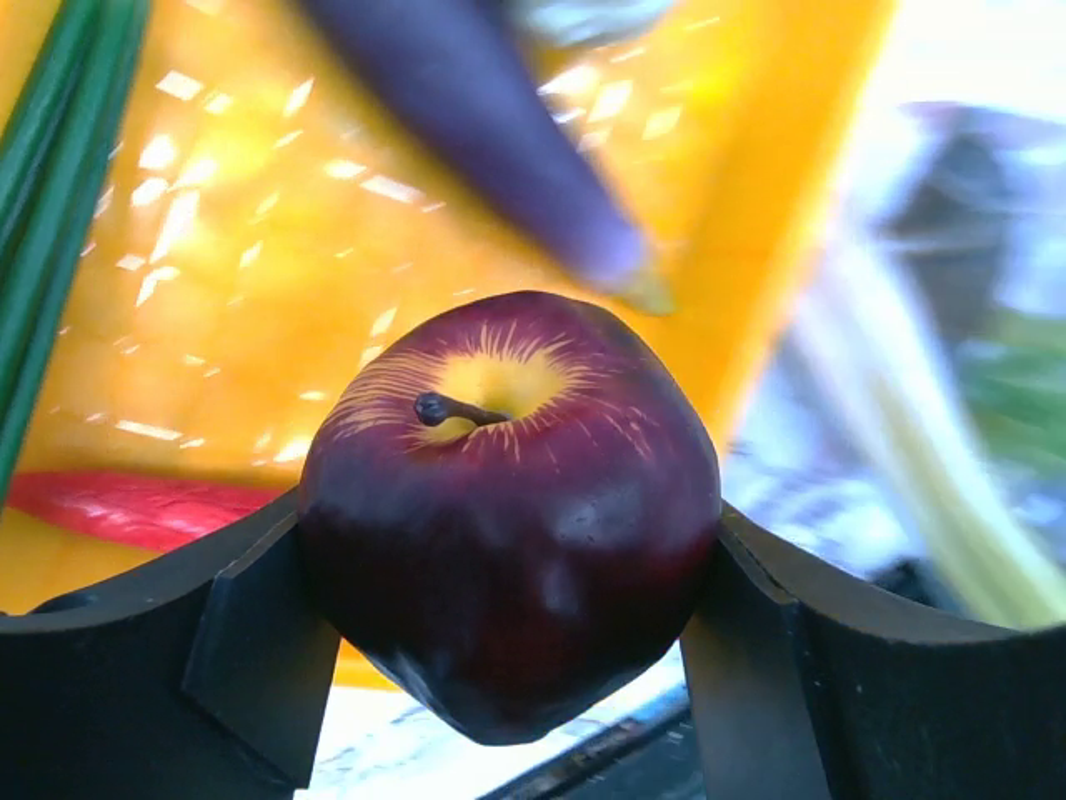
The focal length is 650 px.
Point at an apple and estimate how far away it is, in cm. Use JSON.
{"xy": [512, 492], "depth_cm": 8.9}
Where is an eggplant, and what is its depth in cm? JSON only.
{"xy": [442, 62], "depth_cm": 18.8}
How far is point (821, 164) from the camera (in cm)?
23.1
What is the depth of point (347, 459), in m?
0.100
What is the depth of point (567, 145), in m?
0.217
